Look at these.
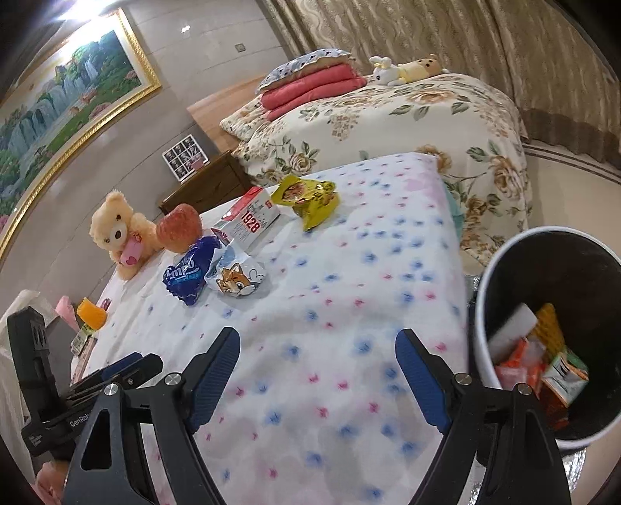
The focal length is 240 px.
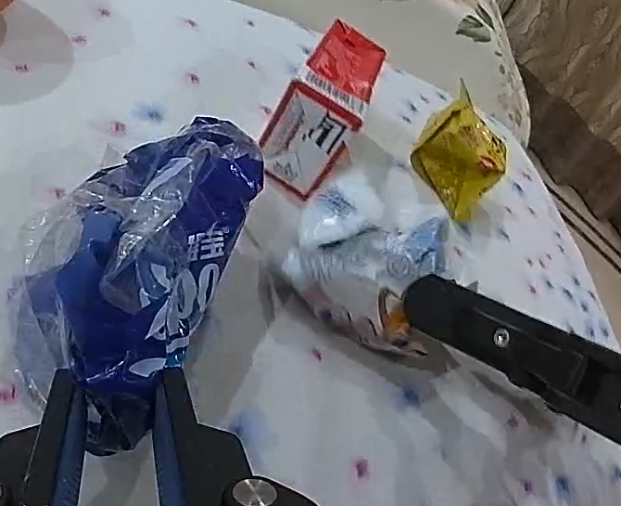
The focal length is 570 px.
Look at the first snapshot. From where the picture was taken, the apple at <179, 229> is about 14 in away.
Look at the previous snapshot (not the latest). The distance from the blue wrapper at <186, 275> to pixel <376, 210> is 9 in.
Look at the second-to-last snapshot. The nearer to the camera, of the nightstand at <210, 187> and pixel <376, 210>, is pixel <376, 210>.
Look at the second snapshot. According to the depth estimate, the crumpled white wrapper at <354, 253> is 7 in from the camera.
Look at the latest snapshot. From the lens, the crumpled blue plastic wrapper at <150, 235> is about 5 in away.
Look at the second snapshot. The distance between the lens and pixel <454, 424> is 8 in.
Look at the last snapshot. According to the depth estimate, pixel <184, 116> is 9 in from the camera.
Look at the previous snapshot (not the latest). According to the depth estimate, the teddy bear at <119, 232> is 16 in from the camera.
